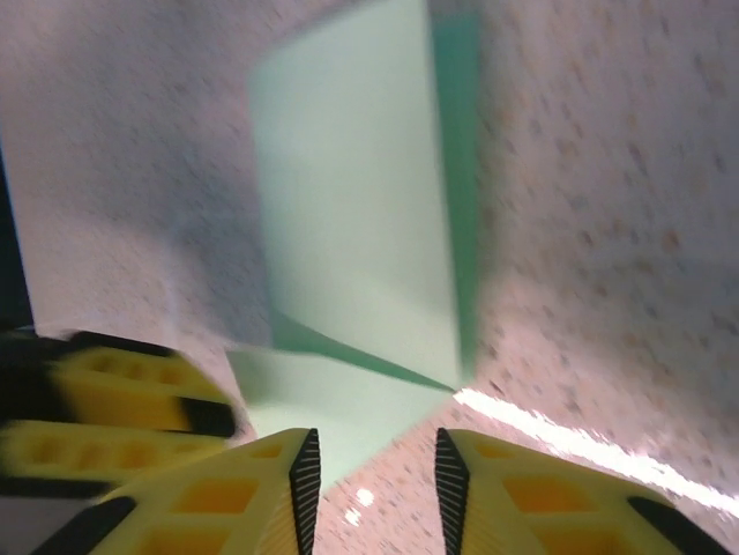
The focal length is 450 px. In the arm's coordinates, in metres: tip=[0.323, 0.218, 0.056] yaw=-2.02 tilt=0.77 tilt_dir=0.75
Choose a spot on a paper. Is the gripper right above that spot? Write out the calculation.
Paper: at (363, 103)
Spot straight below the gripper: (491, 377)
Gap right in the image: about -0.046 m
Gap up in the image: about 0.079 m
Image right, in the arm's axes = (cos(yaw), sin(yaw)) = (cos(-2.02), sin(-2.02)) = (-0.434, -0.901)
Image up, in the arm's axes = (-sin(yaw), cos(yaw)) = (0.901, -0.434)
Move = gap right * image right + gap up * image up = -0.046 * (-0.434, -0.901) + 0.079 * (0.901, -0.434) = (0.091, 0.007) m
Target = tip + move = (0.323, 0.218) + (0.091, 0.007) = (0.414, 0.225) m
Length of the move = sqrt(0.091^2 + 0.007^2) = 0.091 m
Lined up (within 0.02 m)? 0.091 >= 0.02, so no
